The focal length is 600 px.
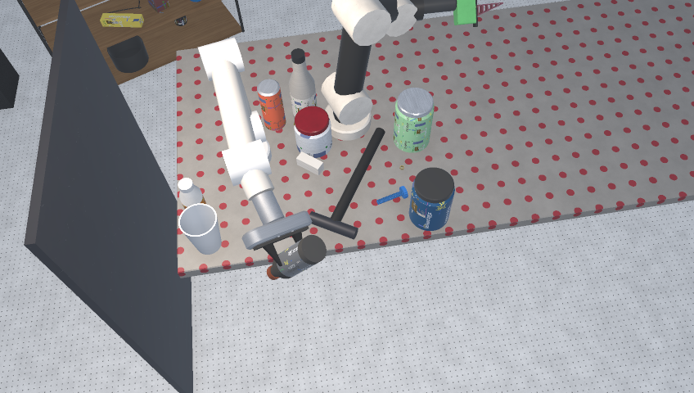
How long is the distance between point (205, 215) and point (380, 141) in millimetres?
450

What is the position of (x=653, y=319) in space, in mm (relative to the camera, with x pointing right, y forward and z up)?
(1116, 2168, -449)

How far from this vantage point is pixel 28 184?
8.373ft

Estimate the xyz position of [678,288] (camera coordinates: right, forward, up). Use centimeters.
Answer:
(124.3, 222.9, -34.5)

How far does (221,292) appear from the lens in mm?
2266

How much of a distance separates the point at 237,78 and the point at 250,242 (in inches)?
14.21

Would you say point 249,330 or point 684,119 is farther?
point 249,330

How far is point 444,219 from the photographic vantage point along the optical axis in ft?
4.200

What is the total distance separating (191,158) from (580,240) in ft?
5.279

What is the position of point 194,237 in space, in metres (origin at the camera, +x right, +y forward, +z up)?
(-0.308, 1.201, -0.083)

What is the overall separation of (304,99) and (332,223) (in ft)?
0.973

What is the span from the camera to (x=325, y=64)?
1.581m

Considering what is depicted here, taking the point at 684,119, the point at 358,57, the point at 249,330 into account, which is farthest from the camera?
the point at 249,330

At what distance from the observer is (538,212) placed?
4.348 feet

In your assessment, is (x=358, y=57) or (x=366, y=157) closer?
(x=358, y=57)

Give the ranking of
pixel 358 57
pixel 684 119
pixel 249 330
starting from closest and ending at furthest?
pixel 358 57, pixel 684 119, pixel 249 330

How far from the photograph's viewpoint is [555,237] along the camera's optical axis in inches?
92.77

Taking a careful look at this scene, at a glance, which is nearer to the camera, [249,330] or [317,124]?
[317,124]

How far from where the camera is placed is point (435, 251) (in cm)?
233.5

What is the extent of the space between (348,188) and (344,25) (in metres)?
0.356

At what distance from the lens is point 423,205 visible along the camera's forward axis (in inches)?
48.02

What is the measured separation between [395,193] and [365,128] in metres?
0.194

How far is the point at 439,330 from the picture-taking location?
216.6 cm
